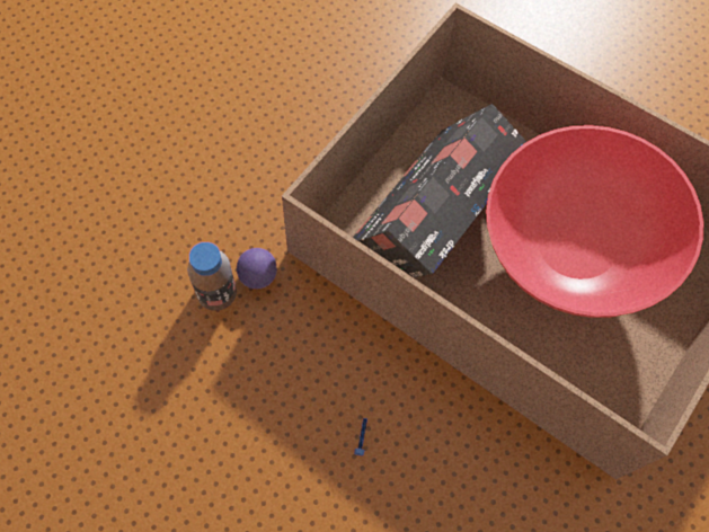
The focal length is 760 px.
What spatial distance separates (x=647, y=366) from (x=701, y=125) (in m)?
0.317

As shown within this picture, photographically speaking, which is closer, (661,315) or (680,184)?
(680,184)

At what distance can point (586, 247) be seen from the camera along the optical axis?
79.1 cm

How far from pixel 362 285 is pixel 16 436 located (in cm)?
37.2

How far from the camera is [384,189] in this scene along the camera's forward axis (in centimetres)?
86.2

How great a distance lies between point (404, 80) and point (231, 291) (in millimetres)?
288

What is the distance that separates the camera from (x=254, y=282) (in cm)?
78.0

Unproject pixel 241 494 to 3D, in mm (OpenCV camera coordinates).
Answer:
(-107, 217, 720)

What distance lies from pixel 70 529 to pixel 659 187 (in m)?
0.657

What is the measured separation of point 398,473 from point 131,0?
0.676 metres

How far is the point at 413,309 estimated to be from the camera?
732 millimetres

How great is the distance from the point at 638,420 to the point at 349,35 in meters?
0.559

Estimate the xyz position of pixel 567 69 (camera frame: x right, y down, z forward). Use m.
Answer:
(0.218, -0.202, 0.796)

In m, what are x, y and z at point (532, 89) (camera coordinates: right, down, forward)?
(0.195, -0.194, 0.850)

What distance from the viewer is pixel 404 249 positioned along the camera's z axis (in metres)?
0.722

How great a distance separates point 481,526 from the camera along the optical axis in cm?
71.7

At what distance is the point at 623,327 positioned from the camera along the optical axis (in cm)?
80.3

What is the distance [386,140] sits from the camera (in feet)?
2.905

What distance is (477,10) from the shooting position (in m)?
0.980
